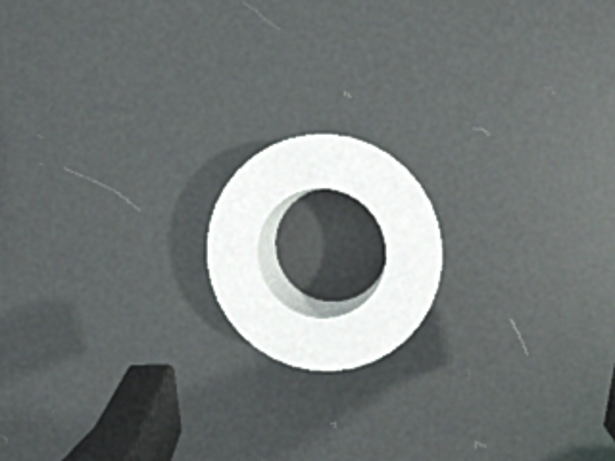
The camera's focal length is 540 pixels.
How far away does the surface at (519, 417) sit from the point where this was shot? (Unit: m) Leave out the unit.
0.144
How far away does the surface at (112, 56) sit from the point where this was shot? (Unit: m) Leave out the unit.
0.156
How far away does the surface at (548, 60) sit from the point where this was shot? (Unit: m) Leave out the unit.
0.135
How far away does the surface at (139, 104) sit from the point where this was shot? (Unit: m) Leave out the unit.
0.156
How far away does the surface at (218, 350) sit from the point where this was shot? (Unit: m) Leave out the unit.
0.158
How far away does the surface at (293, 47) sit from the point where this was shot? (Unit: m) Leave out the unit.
0.147
